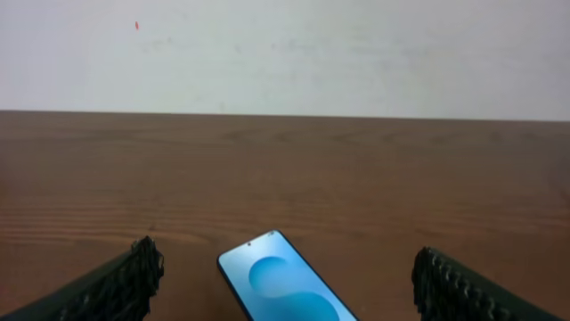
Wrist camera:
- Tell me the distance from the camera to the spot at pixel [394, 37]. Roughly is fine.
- Looks like 565 mm.
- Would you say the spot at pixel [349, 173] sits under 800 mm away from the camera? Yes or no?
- Yes
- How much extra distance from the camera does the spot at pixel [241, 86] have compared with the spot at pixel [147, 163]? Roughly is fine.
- Around 144 mm, I think.
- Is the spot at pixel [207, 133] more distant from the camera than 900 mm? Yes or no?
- No
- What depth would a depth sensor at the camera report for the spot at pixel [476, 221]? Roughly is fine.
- Estimated at 367 mm.
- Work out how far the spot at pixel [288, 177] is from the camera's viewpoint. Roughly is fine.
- 428 mm from the camera.
